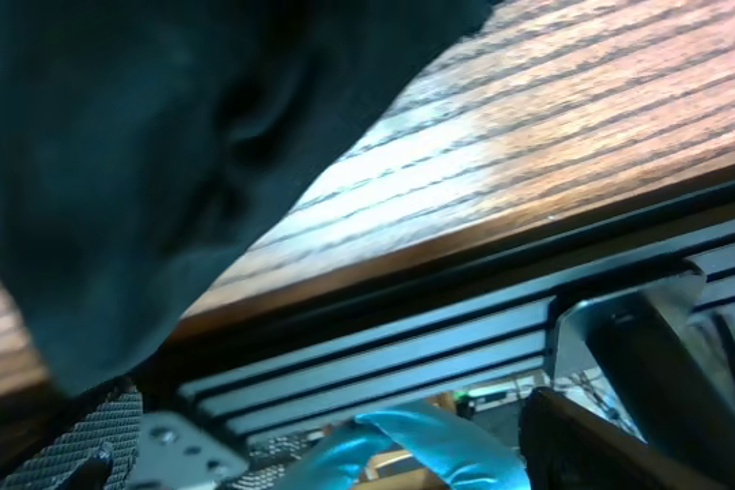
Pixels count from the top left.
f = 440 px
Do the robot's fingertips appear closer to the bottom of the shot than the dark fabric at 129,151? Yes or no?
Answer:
yes
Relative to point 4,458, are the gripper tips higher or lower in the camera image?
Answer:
higher
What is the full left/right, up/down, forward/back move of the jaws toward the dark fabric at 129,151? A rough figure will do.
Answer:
left: 0.05 m, up: 0.05 m and forward: 0.03 m
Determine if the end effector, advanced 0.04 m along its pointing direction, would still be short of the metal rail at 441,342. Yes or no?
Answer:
yes
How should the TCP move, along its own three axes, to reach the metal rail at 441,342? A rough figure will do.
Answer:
right: 0.04 m, down: 0.03 m and forward: 0.05 m
